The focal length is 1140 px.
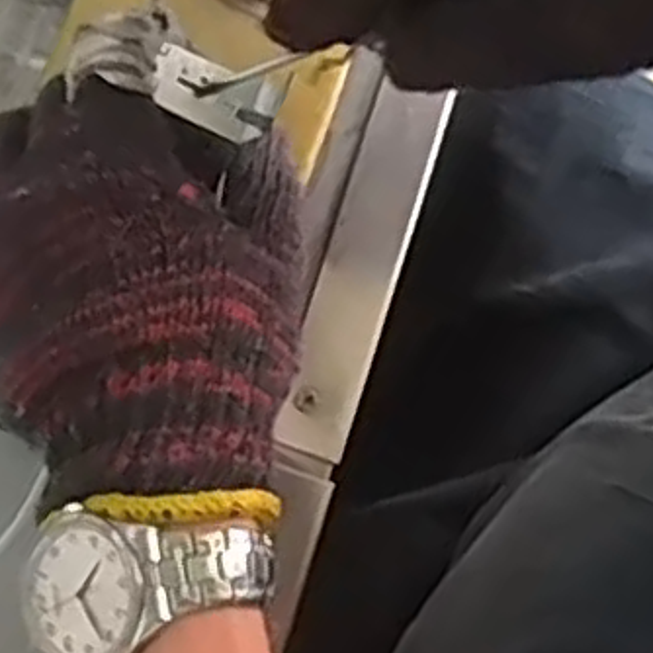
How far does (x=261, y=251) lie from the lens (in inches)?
12.38

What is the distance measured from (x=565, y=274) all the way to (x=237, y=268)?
0.208 m

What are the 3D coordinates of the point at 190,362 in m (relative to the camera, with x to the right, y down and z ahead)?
(-0.035, 0.009, 0.294)

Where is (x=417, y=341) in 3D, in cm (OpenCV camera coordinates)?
(3.5, 0.5, 46.7)

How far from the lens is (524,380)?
1.524 feet

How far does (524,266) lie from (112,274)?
23.2 cm

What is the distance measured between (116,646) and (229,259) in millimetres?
102

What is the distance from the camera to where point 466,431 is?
459mm

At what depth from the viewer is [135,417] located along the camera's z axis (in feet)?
0.946

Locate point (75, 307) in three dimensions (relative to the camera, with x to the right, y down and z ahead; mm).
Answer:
(-66, -5, 293)

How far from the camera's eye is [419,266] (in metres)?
0.477

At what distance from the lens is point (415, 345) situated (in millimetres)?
467

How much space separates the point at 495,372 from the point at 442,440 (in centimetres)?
3.5

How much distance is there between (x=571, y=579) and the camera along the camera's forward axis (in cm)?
31.8

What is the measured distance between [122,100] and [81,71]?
1.4 centimetres

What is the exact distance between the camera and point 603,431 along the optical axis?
1.277 ft

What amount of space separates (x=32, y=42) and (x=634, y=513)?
0.249 meters

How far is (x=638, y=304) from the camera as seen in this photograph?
0.464m
